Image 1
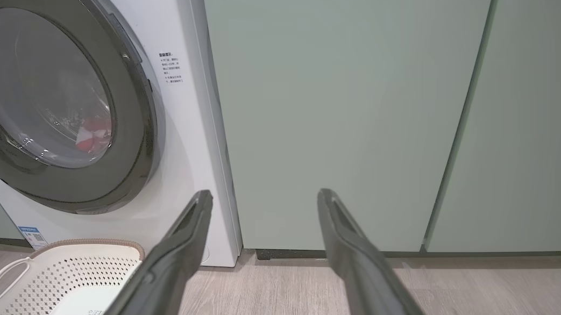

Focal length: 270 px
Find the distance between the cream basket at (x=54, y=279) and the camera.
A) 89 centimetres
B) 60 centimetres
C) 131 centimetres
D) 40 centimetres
B) 60 centimetres
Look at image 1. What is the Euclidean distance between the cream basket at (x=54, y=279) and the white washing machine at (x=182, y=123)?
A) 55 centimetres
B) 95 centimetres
A) 55 centimetres
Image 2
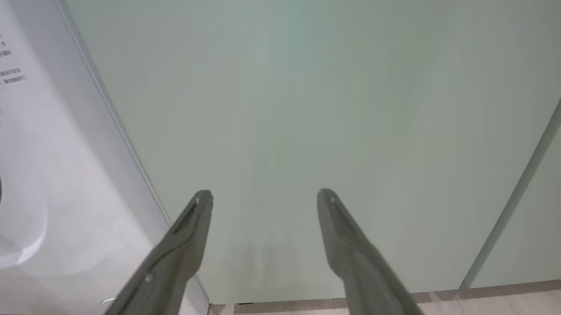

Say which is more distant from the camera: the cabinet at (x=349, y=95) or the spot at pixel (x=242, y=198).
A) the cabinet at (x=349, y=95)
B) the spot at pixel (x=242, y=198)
B) the spot at pixel (x=242, y=198)
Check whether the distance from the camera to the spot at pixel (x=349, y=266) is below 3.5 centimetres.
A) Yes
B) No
B) No
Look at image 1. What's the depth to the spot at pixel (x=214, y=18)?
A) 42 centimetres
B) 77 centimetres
A) 42 centimetres
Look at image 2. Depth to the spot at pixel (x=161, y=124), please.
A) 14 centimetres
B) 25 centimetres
B) 25 centimetres
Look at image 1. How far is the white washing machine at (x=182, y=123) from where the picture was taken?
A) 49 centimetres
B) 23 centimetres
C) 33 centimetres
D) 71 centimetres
A) 49 centimetres
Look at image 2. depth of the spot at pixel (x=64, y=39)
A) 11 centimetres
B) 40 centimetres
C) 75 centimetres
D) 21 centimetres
D) 21 centimetres
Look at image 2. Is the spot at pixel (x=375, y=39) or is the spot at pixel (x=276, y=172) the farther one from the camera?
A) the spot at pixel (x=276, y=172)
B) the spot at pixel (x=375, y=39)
A) the spot at pixel (x=276, y=172)
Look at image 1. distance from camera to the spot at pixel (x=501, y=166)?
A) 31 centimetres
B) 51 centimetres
B) 51 centimetres
